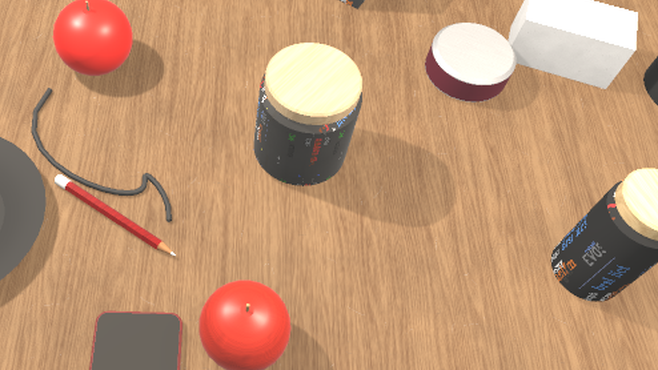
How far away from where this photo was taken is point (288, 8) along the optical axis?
2.484 ft

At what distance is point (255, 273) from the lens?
579mm

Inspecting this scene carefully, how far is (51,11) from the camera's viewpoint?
70.4 centimetres

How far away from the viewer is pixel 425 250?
618 mm

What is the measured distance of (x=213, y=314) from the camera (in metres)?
0.49

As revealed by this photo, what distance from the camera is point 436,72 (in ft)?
2.33

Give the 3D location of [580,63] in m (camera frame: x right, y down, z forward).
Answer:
(0.253, -0.125, 0.738)

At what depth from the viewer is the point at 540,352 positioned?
58.4 centimetres

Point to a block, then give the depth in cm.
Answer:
[573,36], 71.3 cm

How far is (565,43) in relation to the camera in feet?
2.37
